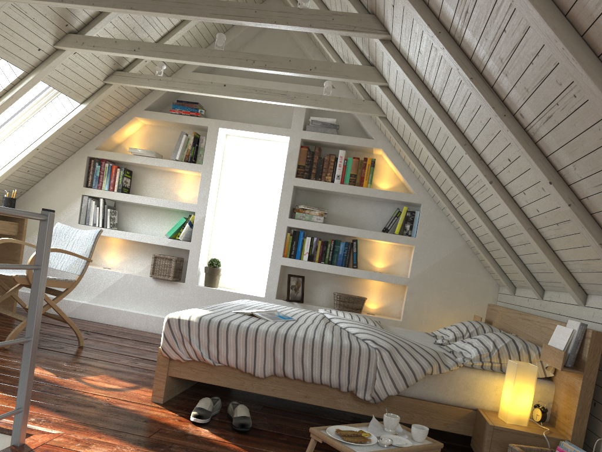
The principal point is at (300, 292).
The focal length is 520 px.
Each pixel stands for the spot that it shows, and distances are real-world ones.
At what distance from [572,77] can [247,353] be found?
1651mm

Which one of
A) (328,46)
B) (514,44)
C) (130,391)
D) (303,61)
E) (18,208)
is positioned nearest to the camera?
(514,44)

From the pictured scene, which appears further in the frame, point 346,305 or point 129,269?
point 129,269

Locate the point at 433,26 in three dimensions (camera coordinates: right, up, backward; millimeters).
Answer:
(466, 938, -1818)

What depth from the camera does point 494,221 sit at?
9.56ft

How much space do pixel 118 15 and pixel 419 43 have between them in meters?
2.16

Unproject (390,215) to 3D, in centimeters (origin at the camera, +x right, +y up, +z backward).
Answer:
(74, 65, -431)

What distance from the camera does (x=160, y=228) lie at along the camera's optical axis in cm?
460

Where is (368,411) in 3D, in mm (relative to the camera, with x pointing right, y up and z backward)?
(313, -544, -2380)

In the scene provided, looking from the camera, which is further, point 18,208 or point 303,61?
point 18,208

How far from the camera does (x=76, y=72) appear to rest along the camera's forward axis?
11.8 ft

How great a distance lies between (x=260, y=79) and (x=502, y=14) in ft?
10.8

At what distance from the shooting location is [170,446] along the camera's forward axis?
6.57 feet

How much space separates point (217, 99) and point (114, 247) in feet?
5.25

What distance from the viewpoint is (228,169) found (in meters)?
4.54

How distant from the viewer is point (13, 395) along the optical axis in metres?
2.29

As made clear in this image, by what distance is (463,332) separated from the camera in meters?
3.07

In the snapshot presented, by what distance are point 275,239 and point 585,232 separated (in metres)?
2.74

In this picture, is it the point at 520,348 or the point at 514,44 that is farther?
the point at 520,348

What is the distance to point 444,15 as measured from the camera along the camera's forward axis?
1.75 m

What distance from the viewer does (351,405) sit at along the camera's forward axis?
2391mm

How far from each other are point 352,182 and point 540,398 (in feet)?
7.95

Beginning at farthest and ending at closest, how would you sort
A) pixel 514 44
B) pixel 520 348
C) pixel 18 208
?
pixel 18 208 > pixel 520 348 > pixel 514 44
